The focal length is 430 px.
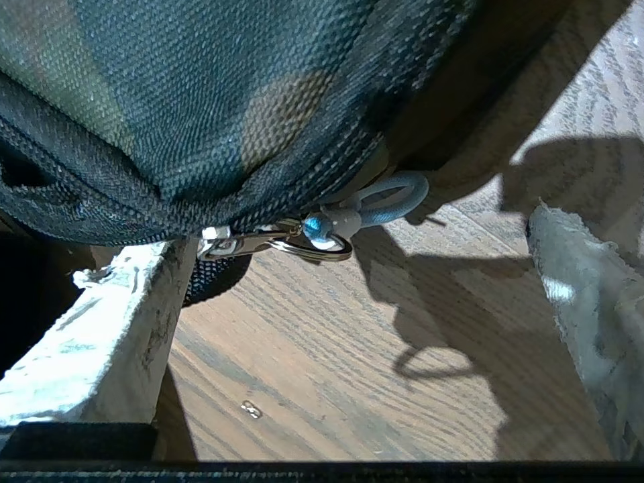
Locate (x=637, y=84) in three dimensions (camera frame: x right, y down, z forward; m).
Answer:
(0.142, -0.071, 0.191)

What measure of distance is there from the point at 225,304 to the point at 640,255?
24.4cm

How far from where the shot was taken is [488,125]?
0.215m

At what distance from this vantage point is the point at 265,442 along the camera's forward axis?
1.033 ft

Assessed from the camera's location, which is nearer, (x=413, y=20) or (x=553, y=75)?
(x=413, y=20)

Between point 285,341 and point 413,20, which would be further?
point 285,341

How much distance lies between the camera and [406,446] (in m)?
0.270

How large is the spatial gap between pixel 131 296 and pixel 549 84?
0.674 feet

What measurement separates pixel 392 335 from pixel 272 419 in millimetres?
116

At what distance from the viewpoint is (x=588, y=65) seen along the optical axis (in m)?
0.196

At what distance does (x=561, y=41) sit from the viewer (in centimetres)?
19.8

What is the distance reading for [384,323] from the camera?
256 millimetres

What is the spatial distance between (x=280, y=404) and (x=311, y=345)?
0.056 m

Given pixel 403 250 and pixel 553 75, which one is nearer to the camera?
pixel 553 75

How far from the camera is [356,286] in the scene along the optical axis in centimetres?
25.8

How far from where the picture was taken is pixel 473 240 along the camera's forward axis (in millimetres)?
228

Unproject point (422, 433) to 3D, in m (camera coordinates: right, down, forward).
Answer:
(0.062, 0.117, 0.263)
